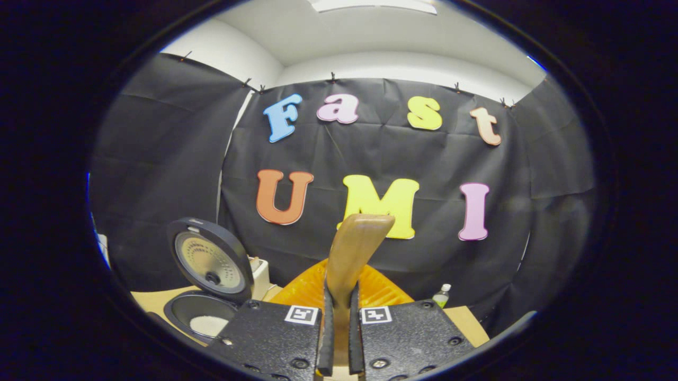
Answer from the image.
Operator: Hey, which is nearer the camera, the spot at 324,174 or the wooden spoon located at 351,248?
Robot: The wooden spoon located at 351,248 is closest.
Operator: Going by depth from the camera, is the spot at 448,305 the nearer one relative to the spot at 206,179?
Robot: yes
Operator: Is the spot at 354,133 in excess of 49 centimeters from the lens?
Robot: yes
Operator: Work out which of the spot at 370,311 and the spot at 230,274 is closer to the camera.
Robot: The spot at 370,311 is closest.
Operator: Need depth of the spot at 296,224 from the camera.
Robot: About 77.6 centimeters from the camera.
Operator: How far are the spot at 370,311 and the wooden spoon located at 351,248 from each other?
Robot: Roughly 4.0 centimeters in a straight line.
